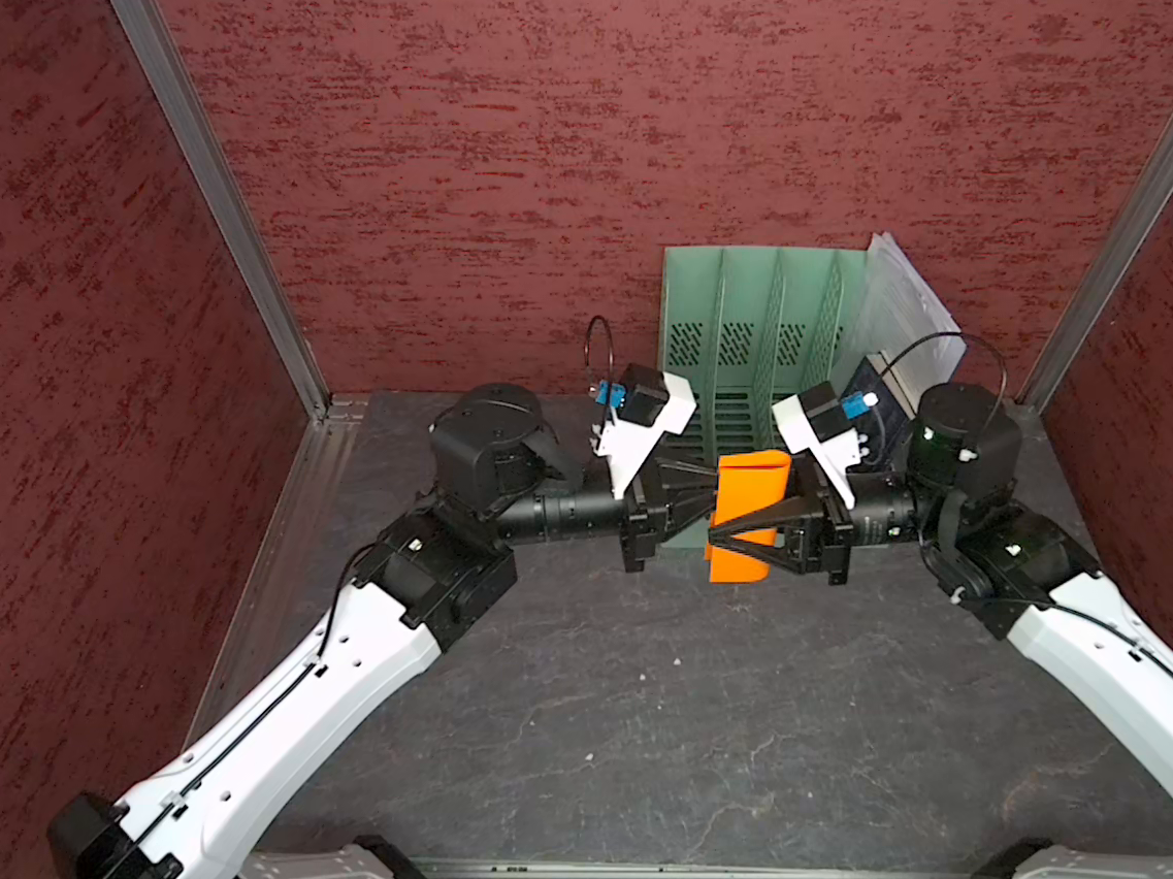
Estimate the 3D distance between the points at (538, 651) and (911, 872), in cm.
49.1
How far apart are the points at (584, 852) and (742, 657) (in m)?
0.295
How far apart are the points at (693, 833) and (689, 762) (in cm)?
7.5
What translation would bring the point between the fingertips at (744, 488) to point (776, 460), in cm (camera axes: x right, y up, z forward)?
2.1, 2.1, -2.0
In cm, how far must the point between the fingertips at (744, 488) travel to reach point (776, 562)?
6.3
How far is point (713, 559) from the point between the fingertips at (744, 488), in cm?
6.6
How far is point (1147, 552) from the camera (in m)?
0.998
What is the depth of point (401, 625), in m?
0.463
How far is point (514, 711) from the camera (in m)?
0.904
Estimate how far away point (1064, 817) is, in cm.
83.5
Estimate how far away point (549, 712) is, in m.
0.904
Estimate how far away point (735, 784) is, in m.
0.849
